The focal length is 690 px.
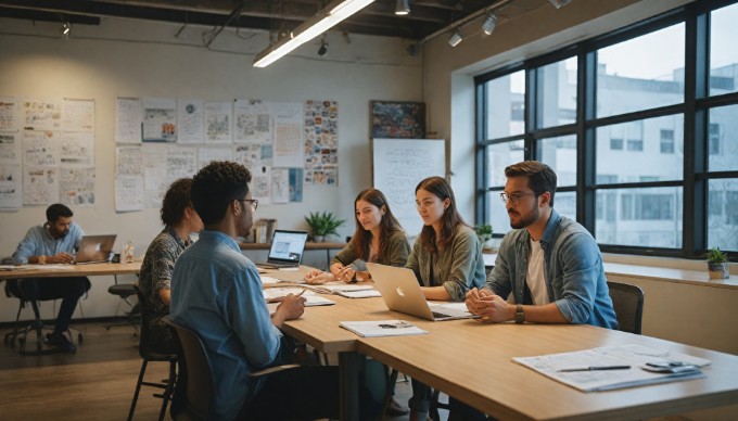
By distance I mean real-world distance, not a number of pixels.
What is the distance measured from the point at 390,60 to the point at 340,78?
66 centimetres

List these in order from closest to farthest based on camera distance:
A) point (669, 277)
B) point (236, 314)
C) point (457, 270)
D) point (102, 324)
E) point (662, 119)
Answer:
1. point (236, 314)
2. point (457, 270)
3. point (669, 277)
4. point (662, 119)
5. point (102, 324)

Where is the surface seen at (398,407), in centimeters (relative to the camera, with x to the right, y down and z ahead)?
(17, 113, 396)

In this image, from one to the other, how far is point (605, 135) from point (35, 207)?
5.39 metres

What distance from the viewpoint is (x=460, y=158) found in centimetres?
759

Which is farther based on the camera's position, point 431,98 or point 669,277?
point 431,98

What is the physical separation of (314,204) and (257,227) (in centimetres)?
72

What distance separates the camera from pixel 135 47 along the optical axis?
23.3 feet

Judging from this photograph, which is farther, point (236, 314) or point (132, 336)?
point (132, 336)

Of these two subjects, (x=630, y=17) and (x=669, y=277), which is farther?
(x=630, y=17)

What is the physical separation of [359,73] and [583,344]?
6.16 m

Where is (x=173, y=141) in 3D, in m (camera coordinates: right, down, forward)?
(-2.04, -0.72, 7.20)

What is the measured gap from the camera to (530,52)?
6527 mm

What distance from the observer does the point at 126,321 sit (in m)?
6.93

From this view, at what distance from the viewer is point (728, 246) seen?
4.74m

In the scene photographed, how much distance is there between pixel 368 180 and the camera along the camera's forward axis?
7.92 metres

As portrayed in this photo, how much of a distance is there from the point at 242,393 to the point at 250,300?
31 centimetres

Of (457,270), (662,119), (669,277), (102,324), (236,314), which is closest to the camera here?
(236,314)

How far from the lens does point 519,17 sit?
20.7 feet

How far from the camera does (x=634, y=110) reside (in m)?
5.55

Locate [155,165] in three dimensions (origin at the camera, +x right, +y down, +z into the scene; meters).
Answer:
(-2.20, -0.46, 7.14)

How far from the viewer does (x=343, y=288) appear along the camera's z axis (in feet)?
12.1

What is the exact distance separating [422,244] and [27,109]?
4.95 meters
